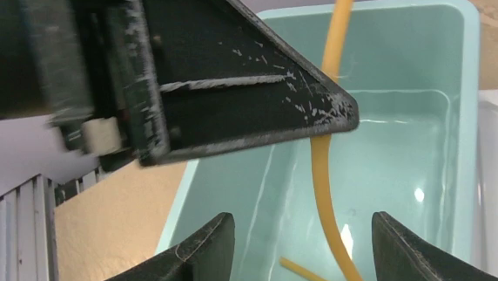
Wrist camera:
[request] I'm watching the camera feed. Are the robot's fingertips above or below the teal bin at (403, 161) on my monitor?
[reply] below
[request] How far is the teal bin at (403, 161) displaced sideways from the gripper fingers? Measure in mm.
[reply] right: 106mm
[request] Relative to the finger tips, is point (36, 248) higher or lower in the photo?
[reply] lower
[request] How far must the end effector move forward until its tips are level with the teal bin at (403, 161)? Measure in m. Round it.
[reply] 0.19m
